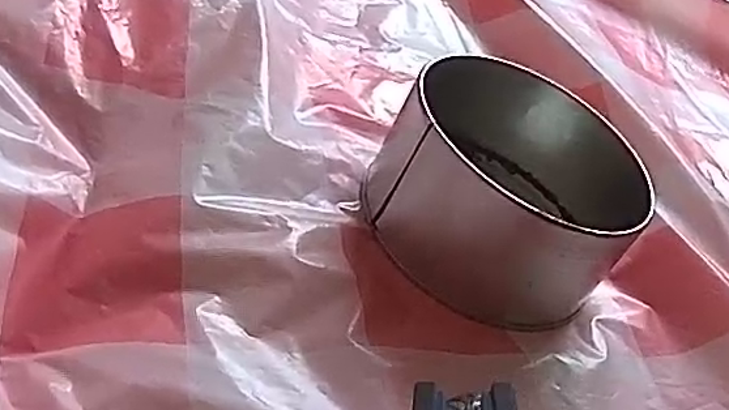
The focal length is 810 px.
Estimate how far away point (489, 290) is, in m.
0.27
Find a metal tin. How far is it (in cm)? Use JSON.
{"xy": [502, 195], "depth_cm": 24.9}
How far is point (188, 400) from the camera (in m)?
0.20
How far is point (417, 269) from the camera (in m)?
0.27
